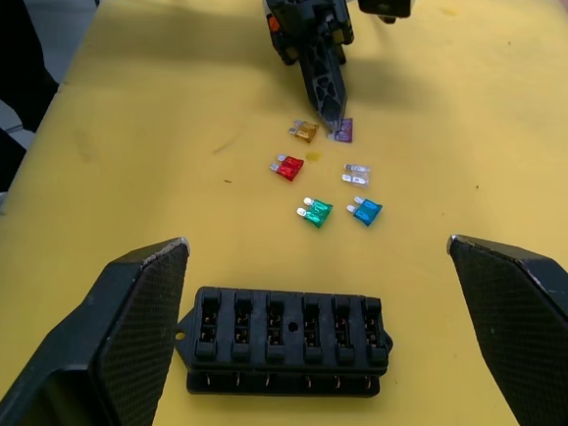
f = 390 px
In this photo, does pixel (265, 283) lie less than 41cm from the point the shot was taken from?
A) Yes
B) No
A) Yes
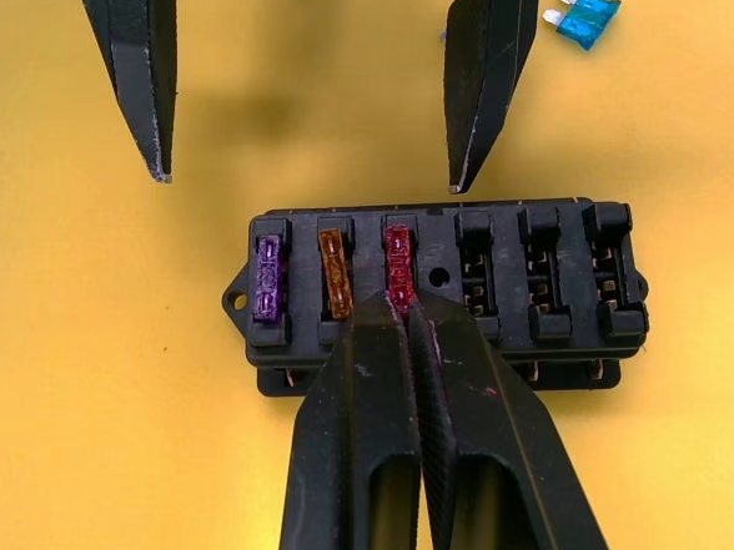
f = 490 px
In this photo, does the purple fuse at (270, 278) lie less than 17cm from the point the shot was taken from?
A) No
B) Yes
B) Yes
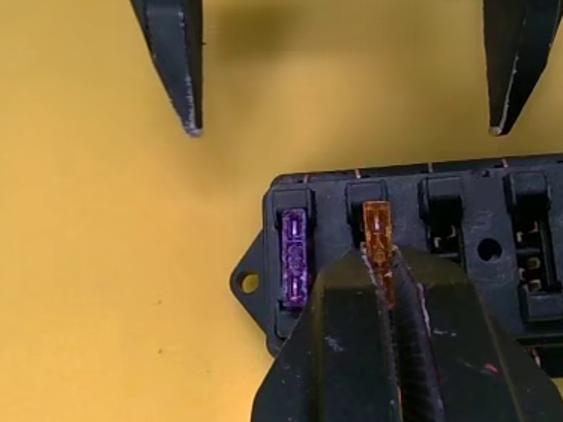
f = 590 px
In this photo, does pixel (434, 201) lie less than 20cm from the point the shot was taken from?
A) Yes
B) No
A) Yes
